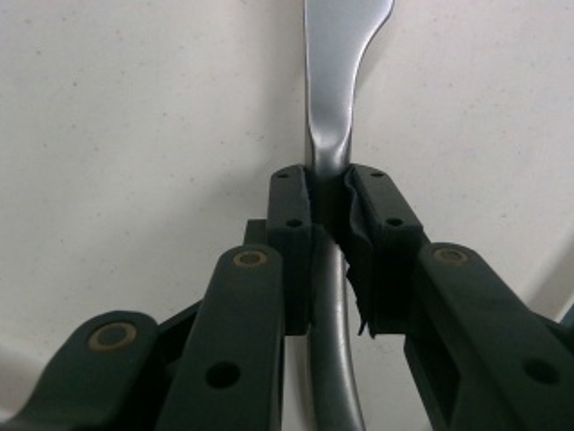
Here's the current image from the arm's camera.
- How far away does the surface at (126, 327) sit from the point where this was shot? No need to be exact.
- The surface at (126, 327) is at a depth of 6 cm.
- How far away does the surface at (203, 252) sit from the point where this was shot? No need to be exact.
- The surface at (203, 252) is at a depth of 11 cm.
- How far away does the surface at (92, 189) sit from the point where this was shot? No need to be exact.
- The surface at (92, 189) is at a depth of 10 cm.
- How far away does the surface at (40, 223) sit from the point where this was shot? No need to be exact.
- The surface at (40, 223) is at a depth of 10 cm.
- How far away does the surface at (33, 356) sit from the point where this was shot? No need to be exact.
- The surface at (33, 356) is at a depth of 11 cm.
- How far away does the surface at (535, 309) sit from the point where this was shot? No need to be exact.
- The surface at (535, 309) is at a depth of 14 cm.
